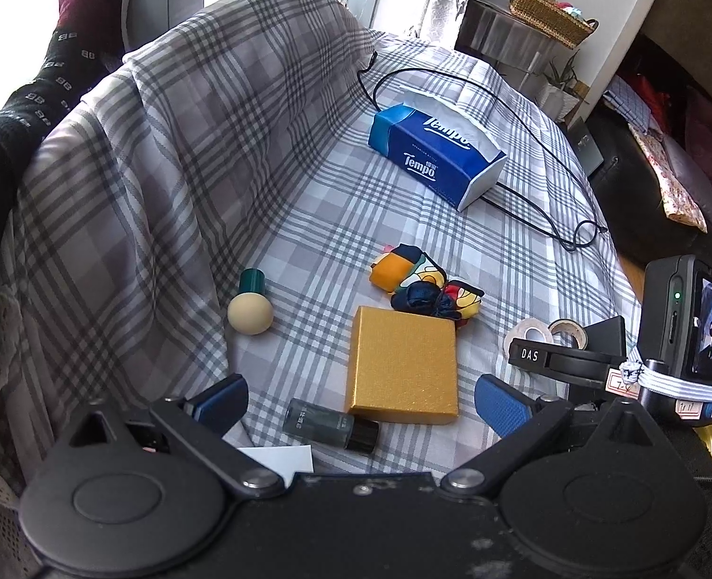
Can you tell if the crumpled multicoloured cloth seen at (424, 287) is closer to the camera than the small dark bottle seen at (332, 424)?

No.

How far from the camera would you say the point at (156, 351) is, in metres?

The depth is 0.228 m.

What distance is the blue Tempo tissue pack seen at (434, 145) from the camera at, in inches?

That's 15.3 in.

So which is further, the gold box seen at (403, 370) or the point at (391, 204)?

Probably the point at (391, 204).

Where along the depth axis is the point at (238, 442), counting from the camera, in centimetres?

Depth: 23.4 cm.

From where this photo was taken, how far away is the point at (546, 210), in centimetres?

Approximately 45.8 cm.

